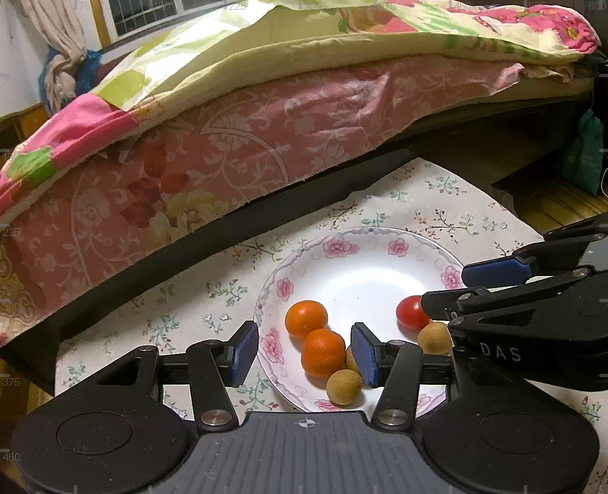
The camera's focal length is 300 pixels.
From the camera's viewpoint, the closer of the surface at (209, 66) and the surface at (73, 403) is the surface at (73, 403).
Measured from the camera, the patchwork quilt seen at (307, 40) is 28cm away.
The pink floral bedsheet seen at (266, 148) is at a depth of 30cm.
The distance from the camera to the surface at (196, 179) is 28cm.
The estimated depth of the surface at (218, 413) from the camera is 6cm.
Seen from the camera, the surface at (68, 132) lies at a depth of 21cm.
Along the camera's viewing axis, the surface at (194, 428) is 6cm out.
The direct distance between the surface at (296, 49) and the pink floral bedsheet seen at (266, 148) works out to 12cm.
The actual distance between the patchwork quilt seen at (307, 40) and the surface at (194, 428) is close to 35cm.
